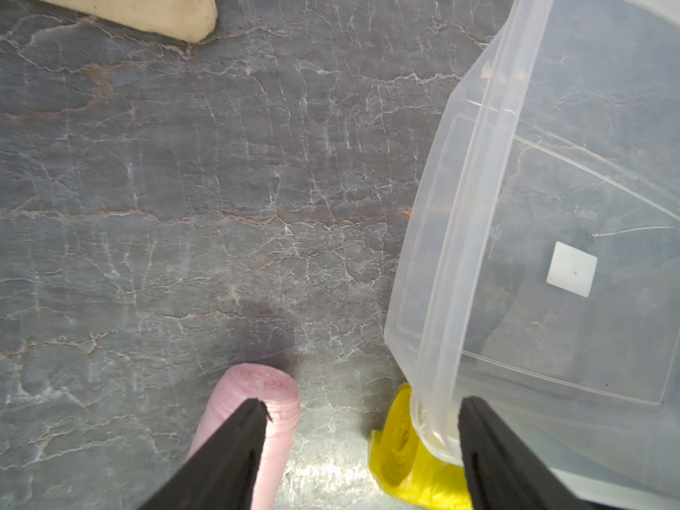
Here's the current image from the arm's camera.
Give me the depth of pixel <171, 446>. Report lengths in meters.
0.173 meters.

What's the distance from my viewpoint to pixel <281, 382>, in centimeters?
15.4 centimeters.

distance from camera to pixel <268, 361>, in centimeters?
18.0 centimeters.

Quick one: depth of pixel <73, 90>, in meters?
0.163 meters.

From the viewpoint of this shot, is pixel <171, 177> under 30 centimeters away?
Yes.

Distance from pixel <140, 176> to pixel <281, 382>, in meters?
0.134 meters.

